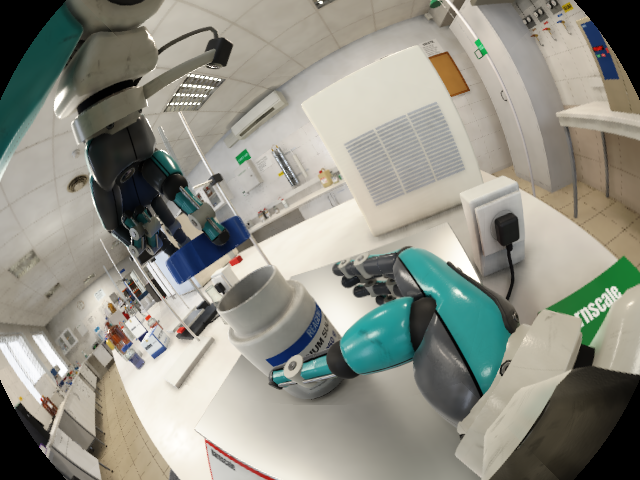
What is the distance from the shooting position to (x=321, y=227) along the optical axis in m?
1.13

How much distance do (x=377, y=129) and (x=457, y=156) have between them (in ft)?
0.78

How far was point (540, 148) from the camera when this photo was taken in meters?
1.09

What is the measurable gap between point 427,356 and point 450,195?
61.7 centimetres

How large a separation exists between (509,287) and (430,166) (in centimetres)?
39.5

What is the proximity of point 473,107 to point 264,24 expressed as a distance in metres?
2.77

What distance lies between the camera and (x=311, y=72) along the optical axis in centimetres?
239.1

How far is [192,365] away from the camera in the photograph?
48.0 cm

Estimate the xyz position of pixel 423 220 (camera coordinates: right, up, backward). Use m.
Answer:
(0.314, 0.059, -0.584)

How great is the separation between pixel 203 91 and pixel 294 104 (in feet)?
4.63

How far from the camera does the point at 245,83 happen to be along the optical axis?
6.618 feet

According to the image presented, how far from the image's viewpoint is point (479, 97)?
185.3 cm

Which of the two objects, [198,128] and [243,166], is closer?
[198,128]

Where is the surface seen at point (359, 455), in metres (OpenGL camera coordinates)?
(0.025, -0.136, -0.081)

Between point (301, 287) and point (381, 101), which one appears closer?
point (301, 287)

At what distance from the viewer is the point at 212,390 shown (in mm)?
363

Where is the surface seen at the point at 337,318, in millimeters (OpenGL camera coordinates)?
(20, -89, -226)

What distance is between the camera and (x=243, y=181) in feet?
11.10

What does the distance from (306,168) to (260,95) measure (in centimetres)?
139.4

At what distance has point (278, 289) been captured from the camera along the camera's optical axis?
0.13m

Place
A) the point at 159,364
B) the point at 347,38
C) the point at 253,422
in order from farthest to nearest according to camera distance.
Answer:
1. the point at 347,38
2. the point at 159,364
3. the point at 253,422

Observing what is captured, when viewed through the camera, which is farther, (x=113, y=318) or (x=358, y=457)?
(x=113, y=318)

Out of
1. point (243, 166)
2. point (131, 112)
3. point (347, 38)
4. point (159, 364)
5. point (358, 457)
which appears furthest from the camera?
point (243, 166)
